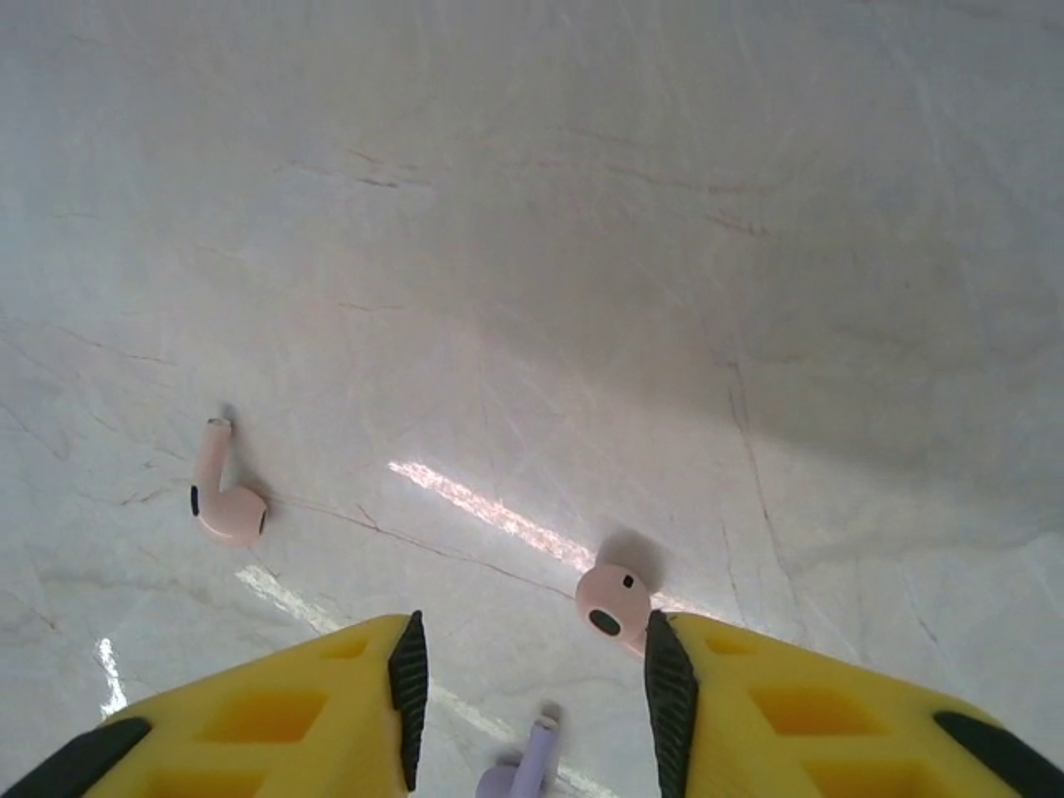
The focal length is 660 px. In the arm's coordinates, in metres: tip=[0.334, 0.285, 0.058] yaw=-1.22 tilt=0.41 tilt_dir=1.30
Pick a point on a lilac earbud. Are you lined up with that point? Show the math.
Lilac earbud: at (519, 770)
Spot straight below the gripper: (609, 522)
Gap right in the image ≈ -0.019 m
Gap up in the image ≈ -0.062 m
Image right, in the arm's axes = (cos(yaw), sin(yaw)) = (cos(-1.22), sin(-1.22)) = (0.344, -0.939)
Image up, in the arm's axes = (-sin(yaw), cos(yaw)) = (0.939, 0.344)
Move = gap right * image right + gap up * image up = -0.019 * (0.344, -0.939) + (-0.062) * (0.939, 0.344) = (-0.065, -0.003) m
Goal = tip + move = (0.334, 0.285) + (-0.065, -0.003) = (0.269, 0.282) m
Distance to move = sqrt((-0.065)^2 + (-0.003)^2) = 0.065 m
Lined up (within 0.02 m)? 0.065 >= 0.02, so no
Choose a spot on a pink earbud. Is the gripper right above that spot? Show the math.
Pink earbud: at (614, 602)
Spot straight below the gripper: (609, 522)
Gap right in the image ≈ 0.003 m
Gap up in the image ≈ -0.012 m
Image right, in the arm's axes = (cos(yaw), sin(yaw)) = (cos(-1.22), sin(-1.22)) = (0.344, -0.939)
Image up, in the arm's axes = (-sin(yaw), cos(yaw)) = (0.939, 0.344)
Move = gap right * image right + gap up * image up = 0.003 * (0.344, -0.939) + (-0.012) * (0.939, 0.344) = (-0.010, -0.007) m
Goal = tip + move = (0.334, 0.285) + (-0.010, -0.007) = (0.324, 0.278) m
Distance to move = sqrt((-0.010)^2 + (-0.007)^2) = 0.012 m
Lined up (within 0.02 m)? 0.012 < 0.02, so yes
